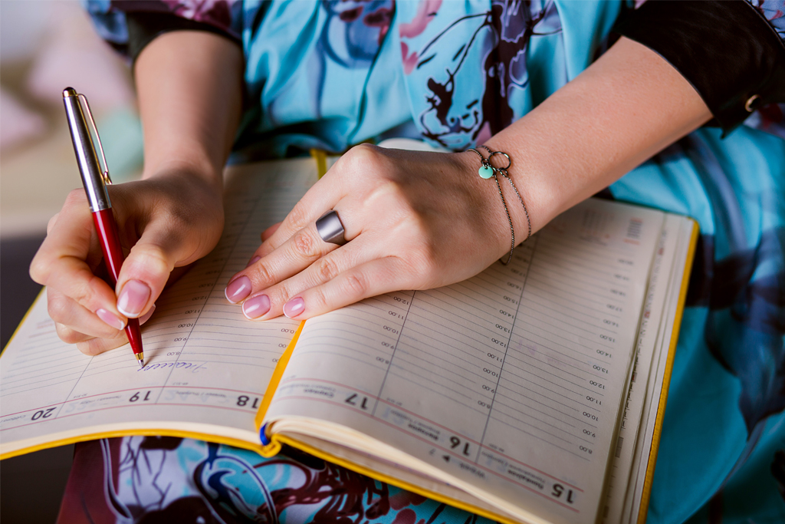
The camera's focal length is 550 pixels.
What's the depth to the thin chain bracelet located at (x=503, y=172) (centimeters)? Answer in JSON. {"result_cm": 29.3}
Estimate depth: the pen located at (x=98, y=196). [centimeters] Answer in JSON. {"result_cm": 24.1}
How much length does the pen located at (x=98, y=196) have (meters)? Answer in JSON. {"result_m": 0.126}
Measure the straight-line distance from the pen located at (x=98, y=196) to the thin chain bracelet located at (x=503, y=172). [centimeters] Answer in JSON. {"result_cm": 19.5}
